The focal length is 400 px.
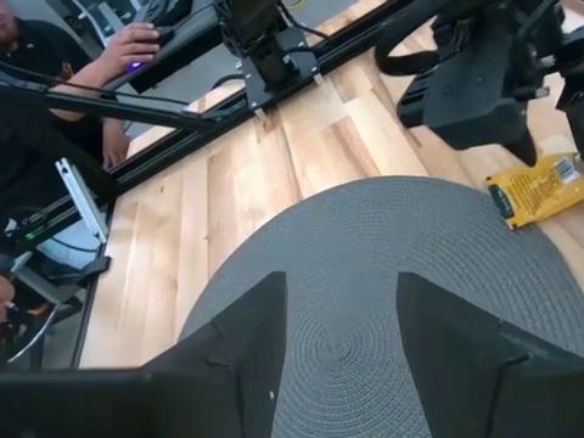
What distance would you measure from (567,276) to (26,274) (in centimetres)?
146.6

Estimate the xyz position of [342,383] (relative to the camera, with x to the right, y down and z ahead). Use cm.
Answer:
(4.0, 13.1, 31.0)

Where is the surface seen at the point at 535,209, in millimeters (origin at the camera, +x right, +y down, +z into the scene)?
(198, -7, 310)

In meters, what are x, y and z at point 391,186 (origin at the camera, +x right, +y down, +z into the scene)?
(0.104, -0.034, 0.411)

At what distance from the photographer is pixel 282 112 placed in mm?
616

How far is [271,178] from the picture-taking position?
524 mm

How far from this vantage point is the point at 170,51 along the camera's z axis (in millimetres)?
909

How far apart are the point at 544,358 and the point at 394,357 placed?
0.260 m

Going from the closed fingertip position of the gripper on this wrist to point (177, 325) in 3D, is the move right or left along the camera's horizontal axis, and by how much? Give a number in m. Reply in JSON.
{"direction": "left", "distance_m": 0.143}

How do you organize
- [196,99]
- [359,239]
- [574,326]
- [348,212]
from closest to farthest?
1. [574,326]
2. [359,239]
3. [348,212]
4. [196,99]

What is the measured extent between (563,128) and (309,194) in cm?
26.4

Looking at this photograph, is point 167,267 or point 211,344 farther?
point 167,267

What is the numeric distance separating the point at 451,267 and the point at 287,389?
0.172 metres

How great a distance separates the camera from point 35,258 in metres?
1.297

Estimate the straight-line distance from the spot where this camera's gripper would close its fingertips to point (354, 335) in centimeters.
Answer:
23.8

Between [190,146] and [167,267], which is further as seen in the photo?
[190,146]

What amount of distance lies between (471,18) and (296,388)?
0.966ft

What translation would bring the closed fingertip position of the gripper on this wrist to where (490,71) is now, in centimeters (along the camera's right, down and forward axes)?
(9.1, -9.8, 9.6)

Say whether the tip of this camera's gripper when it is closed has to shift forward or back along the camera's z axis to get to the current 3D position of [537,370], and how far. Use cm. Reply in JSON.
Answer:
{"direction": "back", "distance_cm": 5.2}

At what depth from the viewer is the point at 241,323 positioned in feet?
0.239

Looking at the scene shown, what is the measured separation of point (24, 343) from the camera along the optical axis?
6.167ft

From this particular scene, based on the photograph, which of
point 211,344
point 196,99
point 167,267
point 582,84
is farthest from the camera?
point 196,99

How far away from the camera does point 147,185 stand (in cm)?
68.9

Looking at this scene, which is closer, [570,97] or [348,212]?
[570,97]

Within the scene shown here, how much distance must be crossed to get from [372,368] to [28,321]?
6.826 feet

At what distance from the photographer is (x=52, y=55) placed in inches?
44.56

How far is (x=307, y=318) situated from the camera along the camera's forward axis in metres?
0.364
